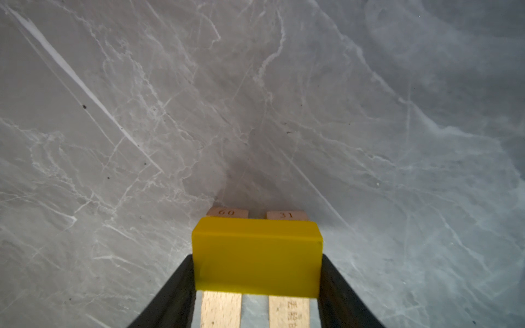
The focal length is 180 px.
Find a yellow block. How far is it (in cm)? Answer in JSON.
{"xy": [252, 256], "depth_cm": 8.6}
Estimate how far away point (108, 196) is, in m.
0.124
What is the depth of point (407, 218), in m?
0.118
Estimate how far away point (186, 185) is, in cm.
12.1
